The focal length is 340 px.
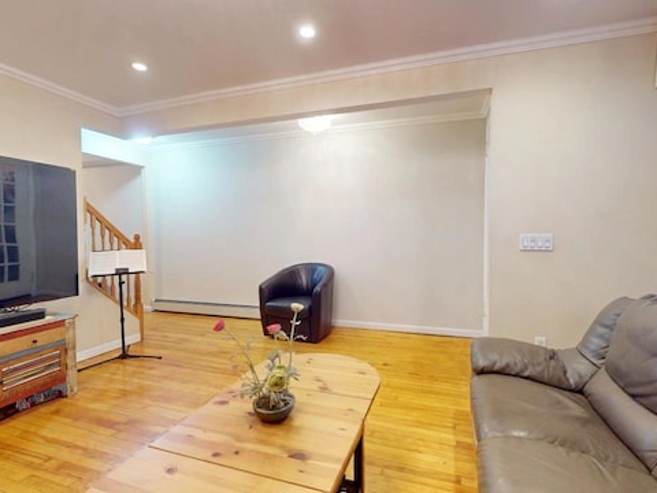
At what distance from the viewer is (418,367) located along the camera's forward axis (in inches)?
123

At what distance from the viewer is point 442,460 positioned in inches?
73.5

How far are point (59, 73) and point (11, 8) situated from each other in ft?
2.97

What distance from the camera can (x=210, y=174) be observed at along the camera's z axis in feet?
17.2

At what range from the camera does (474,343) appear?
6.98 feet

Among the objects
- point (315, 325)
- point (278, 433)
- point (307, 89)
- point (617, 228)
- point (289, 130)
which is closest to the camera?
point (278, 433)

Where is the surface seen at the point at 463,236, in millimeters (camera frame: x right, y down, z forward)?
(1611, -123, 3992)

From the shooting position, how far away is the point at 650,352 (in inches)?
52.6

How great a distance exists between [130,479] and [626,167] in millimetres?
3122

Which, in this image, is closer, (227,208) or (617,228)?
(617,228)

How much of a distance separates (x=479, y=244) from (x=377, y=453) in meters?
2.75

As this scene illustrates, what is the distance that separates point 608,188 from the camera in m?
2.26

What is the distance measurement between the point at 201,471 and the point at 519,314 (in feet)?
7.53

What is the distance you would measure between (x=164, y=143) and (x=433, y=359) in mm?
4857

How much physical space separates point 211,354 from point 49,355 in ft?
4.32

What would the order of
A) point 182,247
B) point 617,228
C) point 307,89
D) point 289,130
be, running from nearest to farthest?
1. point 617,228
2. point 307,89
3. point 289,130
4. point 182,247

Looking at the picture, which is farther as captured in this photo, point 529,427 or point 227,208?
point 227,208

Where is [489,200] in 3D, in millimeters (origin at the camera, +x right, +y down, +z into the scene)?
(1248, -355, 2584)

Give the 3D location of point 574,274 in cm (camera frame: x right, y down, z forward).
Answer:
(176, 20, 236)

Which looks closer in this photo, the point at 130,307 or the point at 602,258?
the point at 602,258

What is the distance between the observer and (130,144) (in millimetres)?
5132

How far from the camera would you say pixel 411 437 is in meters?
2.09

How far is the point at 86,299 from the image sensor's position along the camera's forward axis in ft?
11.5
